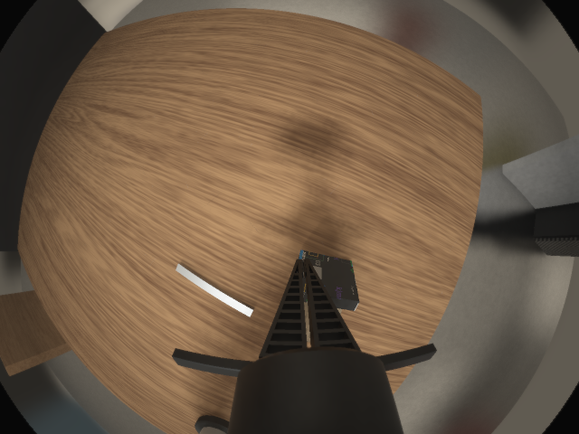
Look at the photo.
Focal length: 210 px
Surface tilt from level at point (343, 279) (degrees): 64
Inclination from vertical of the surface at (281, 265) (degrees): 90
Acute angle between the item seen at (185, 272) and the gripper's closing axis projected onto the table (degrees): 26
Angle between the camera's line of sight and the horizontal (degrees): 85
